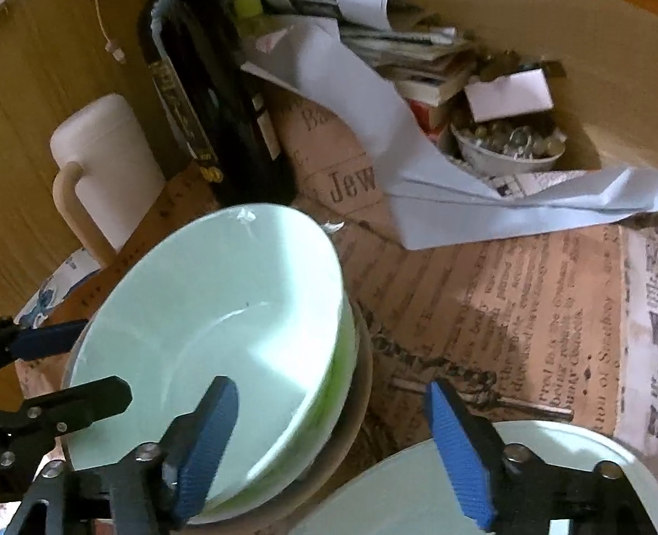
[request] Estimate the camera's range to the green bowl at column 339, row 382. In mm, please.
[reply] Close to 113 mm.
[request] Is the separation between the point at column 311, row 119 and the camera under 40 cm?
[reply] Yep
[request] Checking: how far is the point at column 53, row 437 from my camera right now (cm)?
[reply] The depth is 9.3 cm.
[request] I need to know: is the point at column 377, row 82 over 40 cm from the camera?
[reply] Nope
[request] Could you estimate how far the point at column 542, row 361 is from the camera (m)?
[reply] It's about 0.165 m away.
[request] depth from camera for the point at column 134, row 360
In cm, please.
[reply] I'd say 16.4 cm.
